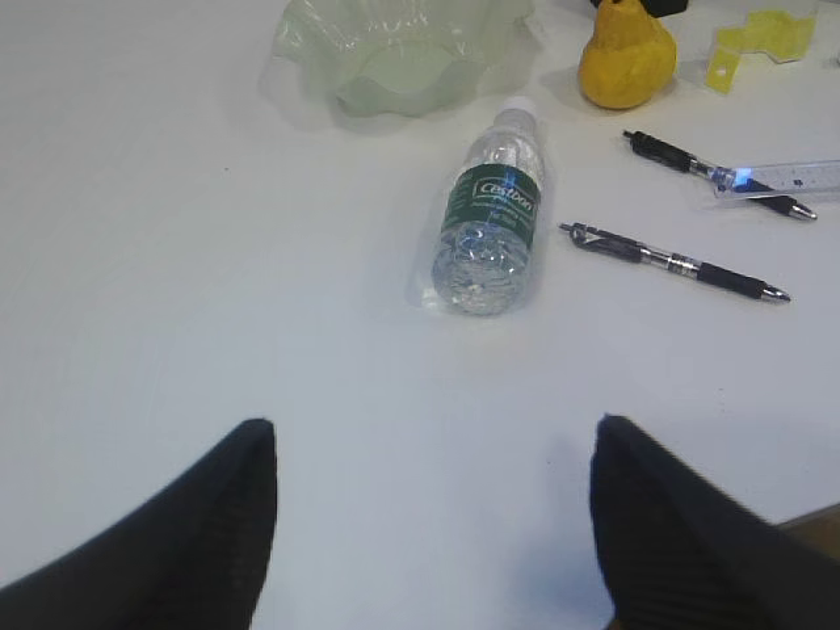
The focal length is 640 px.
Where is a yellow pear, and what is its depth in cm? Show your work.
Position in the image: (628, 62)
Endpoints: (588, 42), (672, 71)
Apparent span = sqrt((672 - 588)^2 + (71 - 42)^2) = 89 px
True span ≈ 6.9 cm
Distance from the camera = focal length * true span / apparent span = 640 * 6.9 / 89 = 49.6 cm
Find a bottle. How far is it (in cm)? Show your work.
Position in the image: (479, 269)
Endpoints: (450, 195), (535, 214)
Apparent span = sqrt((535 - 450)^2 + (214 - 195)^2) = 87 px
True span ≈ 5.5 cm
Distance from the camera = focal length * true span / apparent span = 640 * 5.5 / 87 = 40.5 cm
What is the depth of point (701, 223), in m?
0.44
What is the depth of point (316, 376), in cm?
40.3
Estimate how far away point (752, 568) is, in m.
0.07
